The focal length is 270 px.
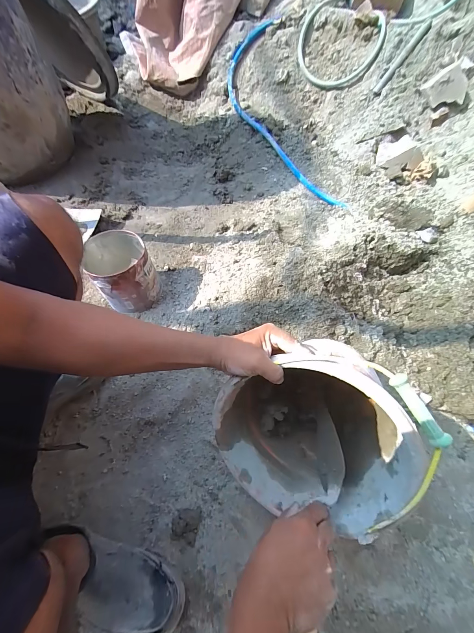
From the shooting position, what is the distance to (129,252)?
0.713 m

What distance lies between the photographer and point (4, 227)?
0.997ft

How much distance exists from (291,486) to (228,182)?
0.979m

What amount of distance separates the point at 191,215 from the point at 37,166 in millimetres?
637

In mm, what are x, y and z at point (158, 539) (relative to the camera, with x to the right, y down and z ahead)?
(-138, 393, 472)

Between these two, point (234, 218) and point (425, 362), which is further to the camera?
point (234, 218)

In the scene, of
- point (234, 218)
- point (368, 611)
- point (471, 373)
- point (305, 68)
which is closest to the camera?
point (368, 611)

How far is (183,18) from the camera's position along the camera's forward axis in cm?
110.7

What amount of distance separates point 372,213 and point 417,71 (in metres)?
0.678

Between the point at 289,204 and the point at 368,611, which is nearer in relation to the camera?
the point at 368,611

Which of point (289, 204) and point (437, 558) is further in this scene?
point (289, 204)

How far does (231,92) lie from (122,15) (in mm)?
1304

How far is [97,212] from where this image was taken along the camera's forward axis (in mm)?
880

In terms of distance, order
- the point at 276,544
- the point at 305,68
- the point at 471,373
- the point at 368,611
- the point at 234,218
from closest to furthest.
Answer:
the point at 276,544 < the point at 368,611 < the point at 471,373 < the point at 234,218 < the point at 305,68

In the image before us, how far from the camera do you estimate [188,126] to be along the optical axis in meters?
1.171

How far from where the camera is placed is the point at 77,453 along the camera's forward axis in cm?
55.4

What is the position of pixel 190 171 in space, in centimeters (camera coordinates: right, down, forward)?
(-18.4, -57.1, 105.7)

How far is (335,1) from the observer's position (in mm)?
1077

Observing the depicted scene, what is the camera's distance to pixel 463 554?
1.515 ft

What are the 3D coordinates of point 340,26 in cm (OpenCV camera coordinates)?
(38.6, -108.1, 100.1)

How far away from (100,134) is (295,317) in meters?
1.205

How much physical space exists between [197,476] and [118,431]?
0.647ft

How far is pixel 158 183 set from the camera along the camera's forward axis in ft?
3.421
